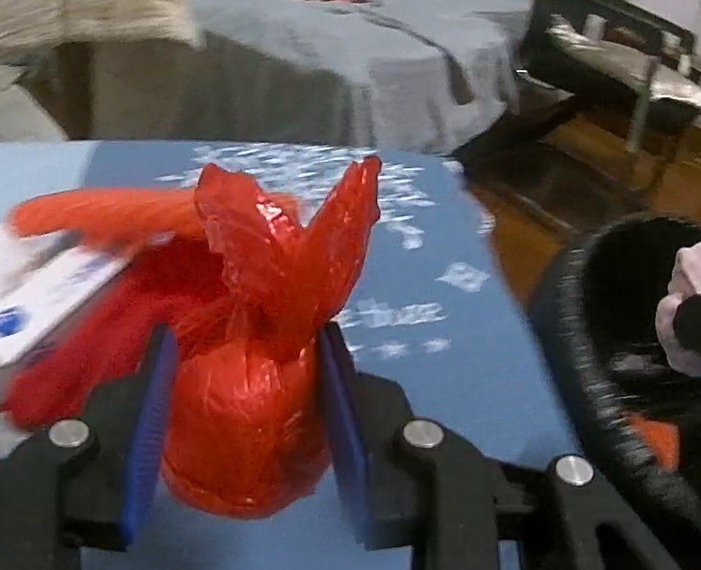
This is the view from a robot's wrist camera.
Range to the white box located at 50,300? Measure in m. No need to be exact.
0.20 m
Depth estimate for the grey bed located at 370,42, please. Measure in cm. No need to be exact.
92 cm
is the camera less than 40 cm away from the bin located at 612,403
Yes
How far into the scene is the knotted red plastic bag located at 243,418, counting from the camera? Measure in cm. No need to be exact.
10 cm
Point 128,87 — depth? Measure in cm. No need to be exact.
62 cm
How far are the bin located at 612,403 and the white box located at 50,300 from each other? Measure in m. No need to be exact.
0.29 m
